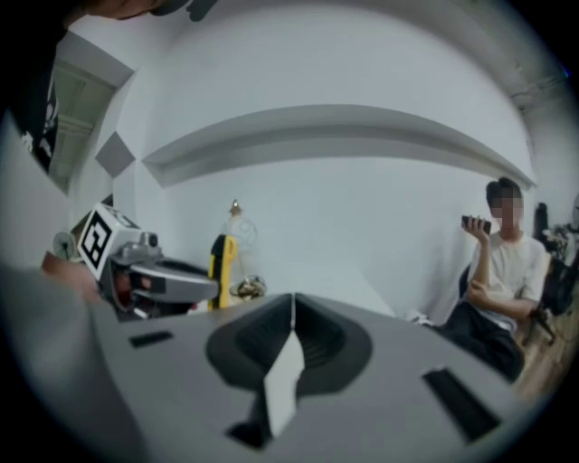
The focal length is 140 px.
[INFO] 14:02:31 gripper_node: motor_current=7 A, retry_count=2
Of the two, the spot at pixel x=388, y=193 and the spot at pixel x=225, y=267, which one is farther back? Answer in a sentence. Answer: The spot at pixel x=388, y=193 is deeper.
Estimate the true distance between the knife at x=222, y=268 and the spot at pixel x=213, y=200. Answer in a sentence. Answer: They're about 61.4 cm apart.
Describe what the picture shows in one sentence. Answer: A fisheye view from a gripper shows a white-walled room with another gripper bearing a black-and-white marker at left, a yellow and black tool near it, and a person in a white T-shirt sitting at right.
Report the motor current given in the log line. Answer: The motor current is 7 A.
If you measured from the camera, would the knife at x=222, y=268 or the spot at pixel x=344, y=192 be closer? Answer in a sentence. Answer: It's the knife at x=222, y=268.
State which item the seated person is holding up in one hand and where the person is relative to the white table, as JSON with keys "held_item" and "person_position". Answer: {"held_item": "dark handheld object, like a phone", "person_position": "next to the table, on the right"}
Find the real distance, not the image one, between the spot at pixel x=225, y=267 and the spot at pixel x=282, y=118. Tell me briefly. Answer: About 59.0 cm, straight-line.
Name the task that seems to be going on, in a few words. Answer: Handling a yellow and black tool with grippers
